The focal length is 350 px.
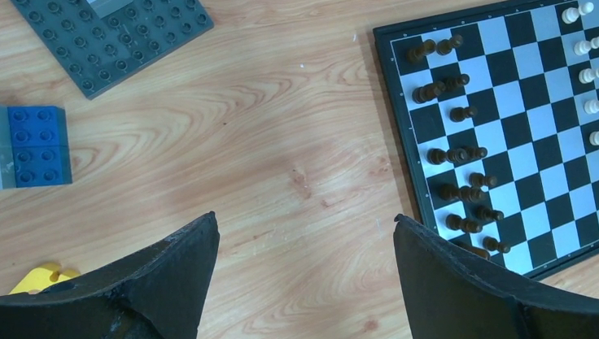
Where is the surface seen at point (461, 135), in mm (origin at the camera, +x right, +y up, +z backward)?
(171, 36, -368)

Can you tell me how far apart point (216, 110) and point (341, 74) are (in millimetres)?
130

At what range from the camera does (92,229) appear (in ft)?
1.016

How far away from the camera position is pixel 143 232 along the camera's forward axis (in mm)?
319

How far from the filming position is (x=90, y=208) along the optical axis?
1.016 ft

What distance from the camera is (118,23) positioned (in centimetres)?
30.4

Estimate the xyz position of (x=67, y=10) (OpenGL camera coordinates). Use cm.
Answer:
(-19.1, 13.2, -29.7)

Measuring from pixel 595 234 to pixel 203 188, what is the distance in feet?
1.512

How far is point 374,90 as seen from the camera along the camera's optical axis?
14.52 inches

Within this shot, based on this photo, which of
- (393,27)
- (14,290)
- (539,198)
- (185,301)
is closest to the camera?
(185,301)

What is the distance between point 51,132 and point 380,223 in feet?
1.015

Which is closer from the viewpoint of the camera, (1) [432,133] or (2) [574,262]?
(1) [432,133]

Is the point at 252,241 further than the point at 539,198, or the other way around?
the point at 539,198

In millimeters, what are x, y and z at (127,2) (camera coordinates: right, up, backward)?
(-145, 142, -304)

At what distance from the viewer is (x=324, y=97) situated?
35.7 cm

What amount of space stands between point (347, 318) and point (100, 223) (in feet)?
0.837

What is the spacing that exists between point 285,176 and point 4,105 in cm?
24.3

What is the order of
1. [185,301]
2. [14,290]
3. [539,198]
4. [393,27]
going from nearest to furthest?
[185,301] → [14,290] → [393,27] → [539,198]

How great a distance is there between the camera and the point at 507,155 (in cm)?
38.2

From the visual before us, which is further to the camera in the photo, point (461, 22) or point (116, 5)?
point (461, 22)

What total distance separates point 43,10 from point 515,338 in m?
0.375

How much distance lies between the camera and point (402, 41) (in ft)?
1.159

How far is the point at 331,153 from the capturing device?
0.358 metres
